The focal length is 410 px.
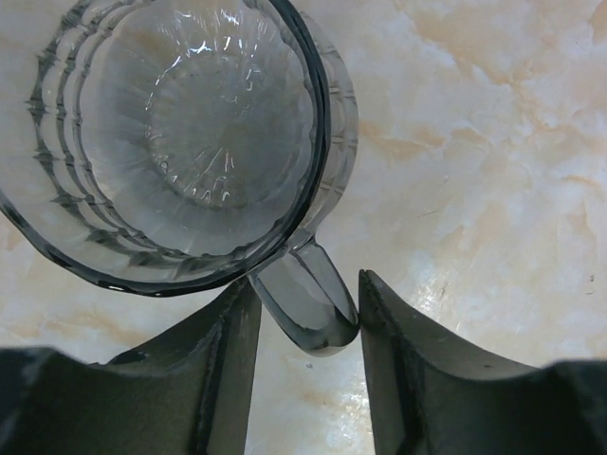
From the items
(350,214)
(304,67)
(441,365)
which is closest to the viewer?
(441,365)

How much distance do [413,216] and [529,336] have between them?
86 millimetres

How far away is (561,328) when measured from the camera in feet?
0.656

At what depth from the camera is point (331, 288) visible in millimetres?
125

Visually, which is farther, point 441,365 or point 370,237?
point 370,237

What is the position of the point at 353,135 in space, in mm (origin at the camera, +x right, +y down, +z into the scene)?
(22, -41, 180)

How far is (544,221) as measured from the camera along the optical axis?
0.189 m

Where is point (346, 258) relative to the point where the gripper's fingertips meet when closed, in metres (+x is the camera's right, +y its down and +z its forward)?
(0.018, -0.005, 0.042)

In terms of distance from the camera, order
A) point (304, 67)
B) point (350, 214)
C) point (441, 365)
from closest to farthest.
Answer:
1. point (441, 365)
2. point (304, 67)
3. point (350, 214)

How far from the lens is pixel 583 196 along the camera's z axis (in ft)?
0.612

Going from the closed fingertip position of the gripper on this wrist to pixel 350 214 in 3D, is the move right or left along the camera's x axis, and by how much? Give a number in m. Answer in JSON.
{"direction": "right", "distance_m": 0.019}

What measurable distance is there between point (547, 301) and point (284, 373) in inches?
5.28

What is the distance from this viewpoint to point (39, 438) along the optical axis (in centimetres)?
3.1

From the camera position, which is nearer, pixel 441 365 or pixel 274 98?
pixel 441 365

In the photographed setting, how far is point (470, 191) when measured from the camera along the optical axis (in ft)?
0.609

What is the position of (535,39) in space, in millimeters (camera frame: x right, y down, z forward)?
(100, -81, 173)

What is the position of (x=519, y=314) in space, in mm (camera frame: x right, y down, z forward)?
(106, 43, 198)

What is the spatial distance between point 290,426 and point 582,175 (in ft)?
0.610

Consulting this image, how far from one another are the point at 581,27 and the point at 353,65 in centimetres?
9.9

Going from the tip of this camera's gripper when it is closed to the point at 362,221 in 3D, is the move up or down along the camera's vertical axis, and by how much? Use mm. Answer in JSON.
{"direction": "up", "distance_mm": 22}

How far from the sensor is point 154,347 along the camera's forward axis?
0.081 m

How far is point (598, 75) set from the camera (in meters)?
0.176

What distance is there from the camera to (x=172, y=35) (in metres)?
0.170

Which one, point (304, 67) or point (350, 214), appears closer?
point (304, 67)

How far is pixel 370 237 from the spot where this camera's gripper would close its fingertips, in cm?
5.2

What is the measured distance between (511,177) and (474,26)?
68 millimetres

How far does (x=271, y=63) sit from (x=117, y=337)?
146 mm
